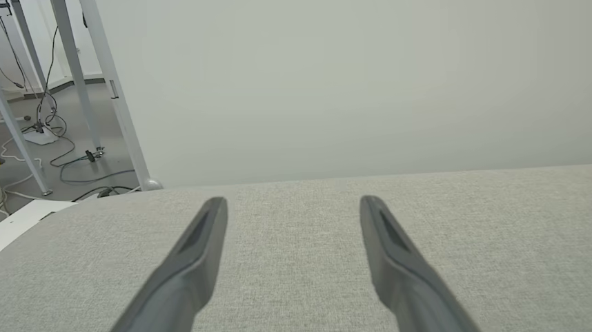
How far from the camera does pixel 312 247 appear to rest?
0.302 meters

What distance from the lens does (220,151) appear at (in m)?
0.680

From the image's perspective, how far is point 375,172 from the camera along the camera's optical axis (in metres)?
0.682

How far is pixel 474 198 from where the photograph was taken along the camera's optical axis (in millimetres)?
364

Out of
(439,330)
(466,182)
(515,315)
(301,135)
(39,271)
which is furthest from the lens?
(301,135)

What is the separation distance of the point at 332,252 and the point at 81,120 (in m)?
2.250

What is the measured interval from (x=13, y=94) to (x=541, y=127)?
3057 millimetres

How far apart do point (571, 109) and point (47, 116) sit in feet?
8.256

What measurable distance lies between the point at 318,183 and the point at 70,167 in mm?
1442

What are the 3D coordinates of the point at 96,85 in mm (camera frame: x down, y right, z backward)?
(-693, -1690, -2803)

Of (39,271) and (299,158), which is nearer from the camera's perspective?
(39,271)

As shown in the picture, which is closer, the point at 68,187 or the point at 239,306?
the point at 239,306

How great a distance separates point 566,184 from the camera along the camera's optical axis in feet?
1.275

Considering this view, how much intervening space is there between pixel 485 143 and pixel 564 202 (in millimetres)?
317

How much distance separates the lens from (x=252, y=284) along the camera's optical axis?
10.52 inches

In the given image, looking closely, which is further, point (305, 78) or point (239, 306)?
point (305, 78)

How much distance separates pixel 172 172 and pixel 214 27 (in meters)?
0.312

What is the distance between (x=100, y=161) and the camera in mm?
1483

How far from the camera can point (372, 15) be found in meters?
0.548

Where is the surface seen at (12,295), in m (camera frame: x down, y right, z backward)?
(0.118, -0.258, -0.283)

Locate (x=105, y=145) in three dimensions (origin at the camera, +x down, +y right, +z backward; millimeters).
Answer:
(-105, -953, -1648)

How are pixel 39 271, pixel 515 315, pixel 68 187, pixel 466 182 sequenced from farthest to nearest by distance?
pixel 68 187
pixel 466 182
pixel 39 271
pixel 515 315

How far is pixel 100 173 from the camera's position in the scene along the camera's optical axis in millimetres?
1365
